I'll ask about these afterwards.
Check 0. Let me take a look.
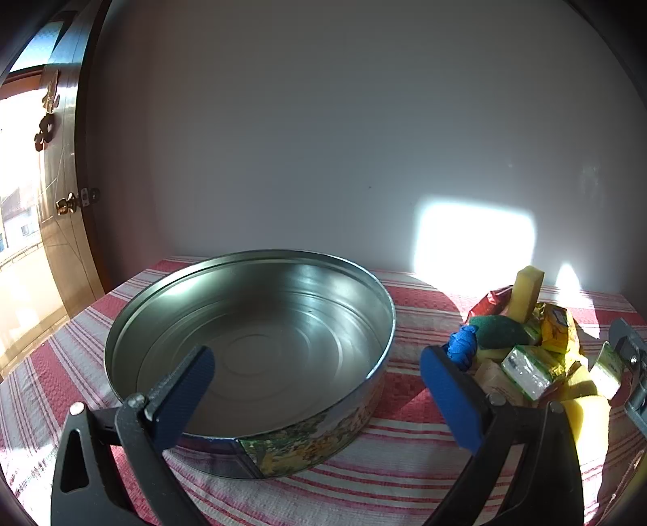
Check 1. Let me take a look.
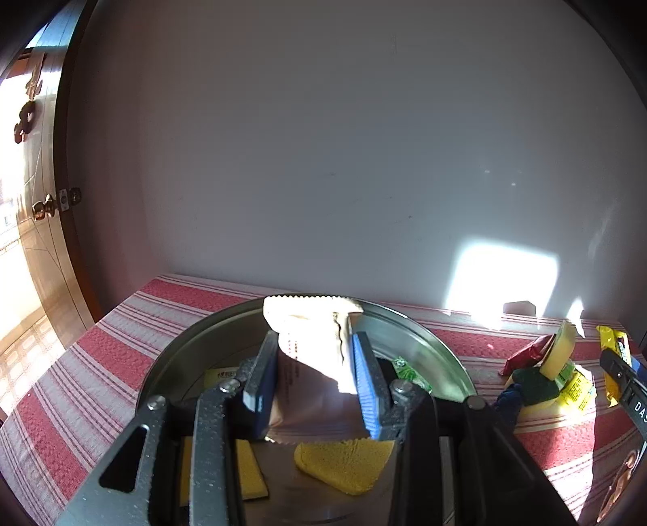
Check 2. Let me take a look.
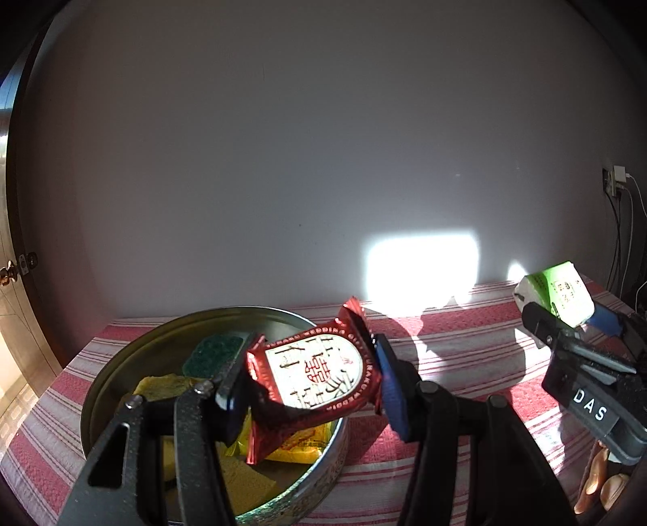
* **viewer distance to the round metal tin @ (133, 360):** 229 mm
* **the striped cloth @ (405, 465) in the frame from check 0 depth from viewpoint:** 124 mm
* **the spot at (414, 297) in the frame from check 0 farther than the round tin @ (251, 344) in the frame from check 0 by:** 74 mm
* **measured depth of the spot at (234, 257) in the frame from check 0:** 320 mm
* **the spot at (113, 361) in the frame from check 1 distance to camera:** 229 mm
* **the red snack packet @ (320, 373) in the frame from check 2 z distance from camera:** 94 mm
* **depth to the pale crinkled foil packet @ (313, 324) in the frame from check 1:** 117 mm
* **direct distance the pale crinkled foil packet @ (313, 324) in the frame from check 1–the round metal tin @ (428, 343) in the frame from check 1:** 149 mm
